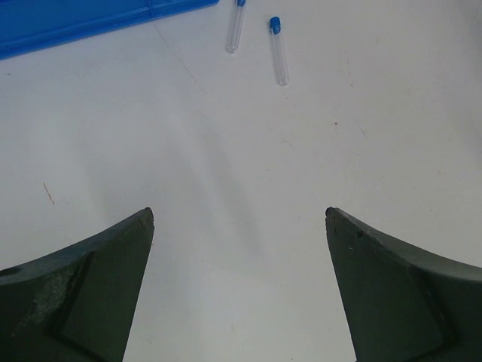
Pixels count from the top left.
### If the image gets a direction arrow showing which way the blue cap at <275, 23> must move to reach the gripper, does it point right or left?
Left.

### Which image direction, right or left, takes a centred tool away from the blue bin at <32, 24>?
Right.

